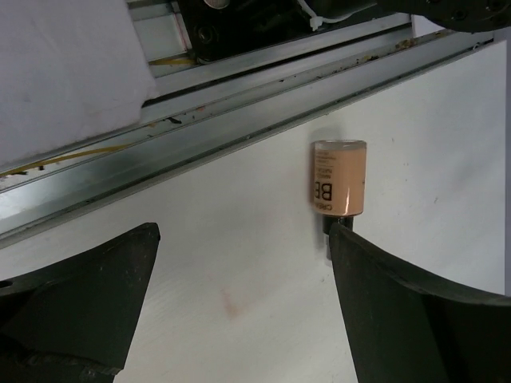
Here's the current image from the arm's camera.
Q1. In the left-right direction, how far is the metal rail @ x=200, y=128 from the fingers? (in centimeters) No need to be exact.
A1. 3 cm to the left

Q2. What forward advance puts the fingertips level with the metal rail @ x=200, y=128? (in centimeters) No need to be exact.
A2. Approximately 7 cm

